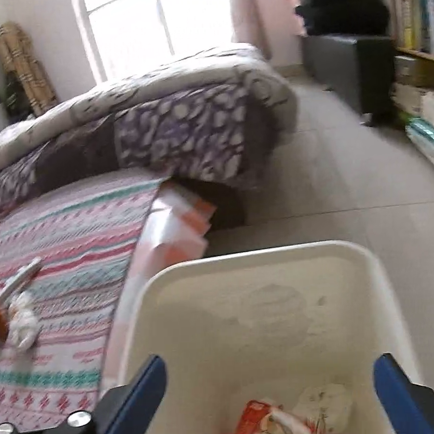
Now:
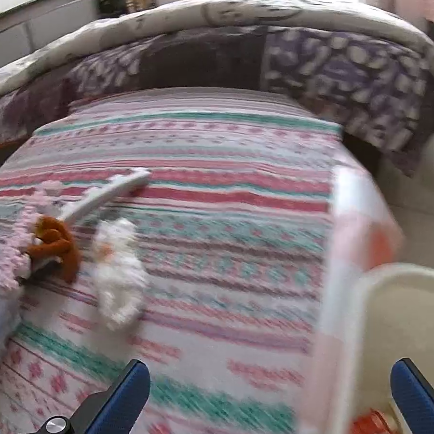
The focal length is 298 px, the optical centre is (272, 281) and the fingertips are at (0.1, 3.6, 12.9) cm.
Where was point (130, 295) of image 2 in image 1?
[25, 332]
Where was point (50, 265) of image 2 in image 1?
out of view
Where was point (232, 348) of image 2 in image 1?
[75, 346]
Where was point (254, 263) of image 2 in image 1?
[89, 295]
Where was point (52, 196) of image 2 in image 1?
out of view
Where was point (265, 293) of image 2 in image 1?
[93, 310]
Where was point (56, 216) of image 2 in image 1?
out of view
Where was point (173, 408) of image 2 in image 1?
[49, 386]
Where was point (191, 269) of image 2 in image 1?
[59, 310]
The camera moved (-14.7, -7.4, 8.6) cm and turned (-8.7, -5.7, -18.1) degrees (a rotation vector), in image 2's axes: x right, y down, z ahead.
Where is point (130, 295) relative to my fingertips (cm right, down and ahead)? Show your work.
In image 1: (25, 332)
Lens distortion: too large to triangulate
Depth ≈ 17.4 cm
Right of the camera ≈ -9.0 cm
Down from the camera ≈ 0.9 cm
Offset = (right, down, depth) - fingertips = (-9.0, 0.9, 17.4) - (0.1, 3.6, 12.9) = (-9.1, -2.7, 4.5) cm
Between the fingers? no
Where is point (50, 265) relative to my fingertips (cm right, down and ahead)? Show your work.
In image 1: out of view, so can't triangulate
Depth ≈ 21.5 cm
Right of the camera ≈ -20.1 cm
Down from the camera ≈ -1.4 cm
Offset = (right, down, depth) - fingertips = (-20.1, -1.4, 21.5) - (0.1, 3.6, 12.9) = (-20.2, -5.0, 8.6) cm
Between the fingers? no
